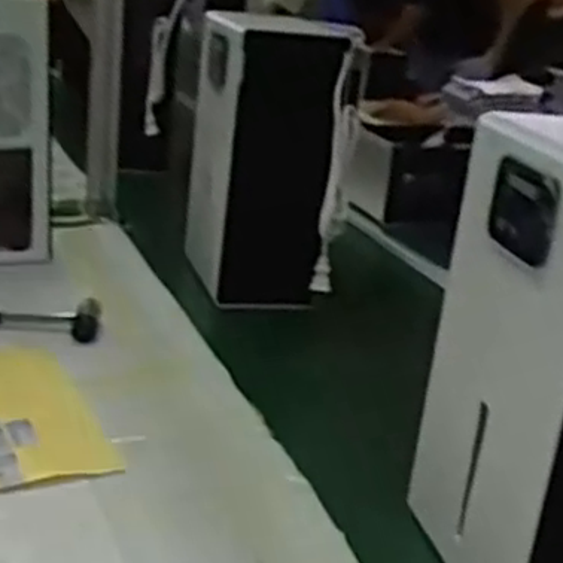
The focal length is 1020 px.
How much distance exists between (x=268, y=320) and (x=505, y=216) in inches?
25.38

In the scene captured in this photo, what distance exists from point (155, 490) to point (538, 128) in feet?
1.39

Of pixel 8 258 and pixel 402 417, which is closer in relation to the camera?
pixel 402 417

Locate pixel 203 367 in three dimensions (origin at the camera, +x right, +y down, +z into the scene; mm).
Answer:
(-84, 92, 1096)

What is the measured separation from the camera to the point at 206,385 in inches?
41.30

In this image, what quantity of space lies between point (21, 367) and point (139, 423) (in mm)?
173

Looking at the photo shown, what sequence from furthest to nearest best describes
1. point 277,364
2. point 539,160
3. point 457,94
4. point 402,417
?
point 457,94 > point 277,364 > point 402,417 > point 539,160

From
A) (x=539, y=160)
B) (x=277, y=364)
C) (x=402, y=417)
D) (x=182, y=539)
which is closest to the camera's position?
(x=539, y=160)

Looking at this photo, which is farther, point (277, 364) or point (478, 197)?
point (277, 364)

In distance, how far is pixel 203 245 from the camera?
1503mm

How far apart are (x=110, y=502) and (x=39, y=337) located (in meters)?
0.36

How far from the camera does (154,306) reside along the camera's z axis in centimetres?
123.2

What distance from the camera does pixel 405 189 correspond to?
177.4 centimetres

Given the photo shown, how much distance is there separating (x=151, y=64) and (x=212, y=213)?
21.15 inches

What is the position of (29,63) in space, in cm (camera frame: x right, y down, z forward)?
(-32.2, -27.8, 131.2)

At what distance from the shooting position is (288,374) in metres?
1.26

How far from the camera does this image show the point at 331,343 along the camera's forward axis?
1.26m

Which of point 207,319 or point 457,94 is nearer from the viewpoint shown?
point 207,319

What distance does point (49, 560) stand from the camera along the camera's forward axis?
2.527 feet

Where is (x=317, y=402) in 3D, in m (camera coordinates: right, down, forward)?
(0.044, 0.146, 1.221)

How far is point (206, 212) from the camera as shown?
4.807 ft

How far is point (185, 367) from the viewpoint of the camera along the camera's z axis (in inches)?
43.40

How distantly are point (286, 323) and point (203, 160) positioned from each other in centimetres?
27.2
